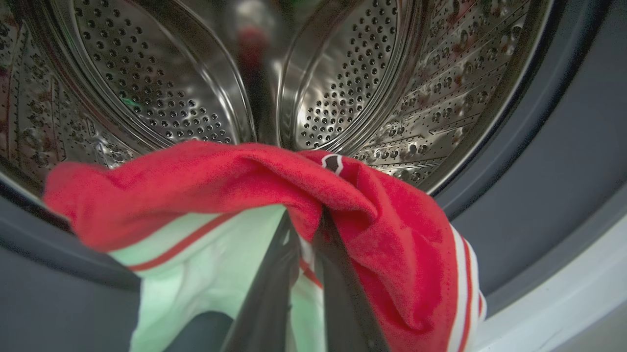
Relative to the point at (560,253), the point at (496,37) is further back by 159 millimeters.
Comparing how far the point at (406,157) and the point at (477,146) are from the camera, the farther is the point at (406,157).
Between the point at (500,170) and the point at (409,163), the greater distance from the camera belongs to the point at (409,163).
Going straight from the point at (560,253) to the point at (409,163) covers 257 millimeters.
The camera is separated from the point at (558,90) by 131 millimeters.
Taking depth into account, the point at (558,90) and the point at (406,157) are 231 millimeters apart.
The distance from the point at (477,146) to the point at (496,37) is 182 millimeters.
